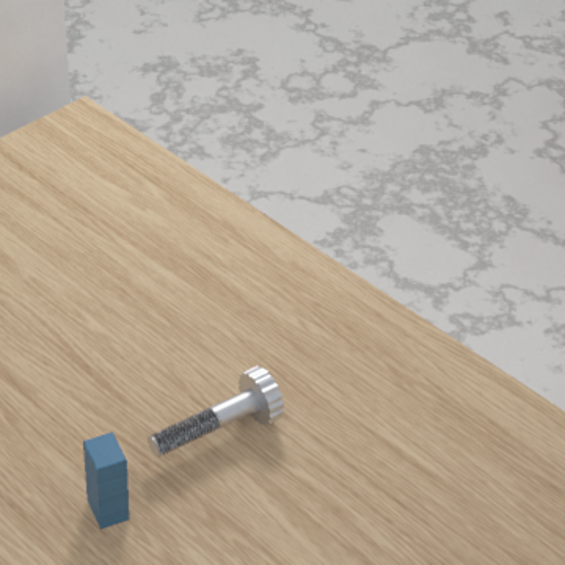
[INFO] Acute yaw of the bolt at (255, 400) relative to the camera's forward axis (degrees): 52 deg
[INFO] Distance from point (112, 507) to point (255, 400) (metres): 0.154 m
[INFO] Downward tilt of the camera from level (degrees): 42 deg
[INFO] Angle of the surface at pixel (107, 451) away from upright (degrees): 90 deg
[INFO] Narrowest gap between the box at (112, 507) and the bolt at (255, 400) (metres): 0.040 m
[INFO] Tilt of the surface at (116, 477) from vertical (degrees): 0 deg
